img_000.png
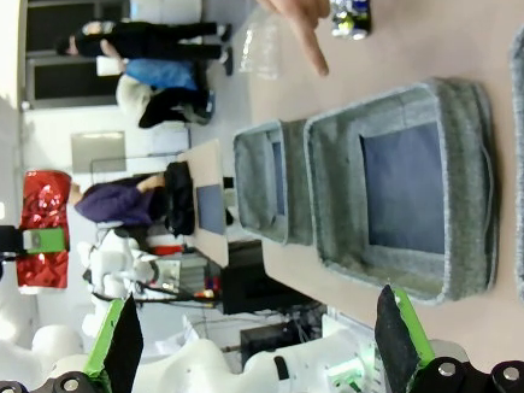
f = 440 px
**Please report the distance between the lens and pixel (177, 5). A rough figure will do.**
4.5 m.

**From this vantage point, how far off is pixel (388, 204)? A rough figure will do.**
0.6 m.

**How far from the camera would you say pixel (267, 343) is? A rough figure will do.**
2.8 m.

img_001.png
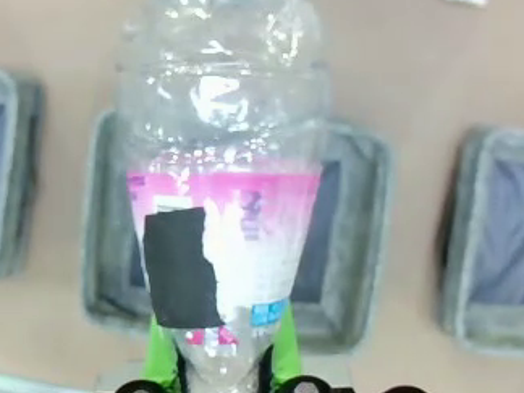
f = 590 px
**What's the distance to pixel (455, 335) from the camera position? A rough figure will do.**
0.6 m.

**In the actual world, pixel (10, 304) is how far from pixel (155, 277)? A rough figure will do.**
0.6 m.

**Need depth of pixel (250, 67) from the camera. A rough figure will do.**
0.1 m.

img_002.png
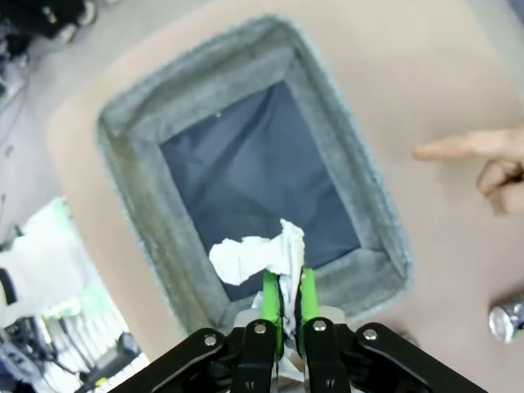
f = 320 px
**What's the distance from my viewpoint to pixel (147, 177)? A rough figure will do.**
0.4 m.

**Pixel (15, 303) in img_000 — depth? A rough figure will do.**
4.2 m.

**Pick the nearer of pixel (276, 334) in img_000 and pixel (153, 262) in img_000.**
Pixel (153, 262) in img_000.

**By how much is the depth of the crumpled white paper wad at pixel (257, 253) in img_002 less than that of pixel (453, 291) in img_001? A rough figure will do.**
0.4 m.

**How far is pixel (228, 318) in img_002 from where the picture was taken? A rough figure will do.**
0.3 m.

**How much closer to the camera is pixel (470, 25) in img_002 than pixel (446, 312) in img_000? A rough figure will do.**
0.2 m.

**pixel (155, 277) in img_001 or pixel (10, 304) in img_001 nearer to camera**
Pixel (155, 277) in img_001.

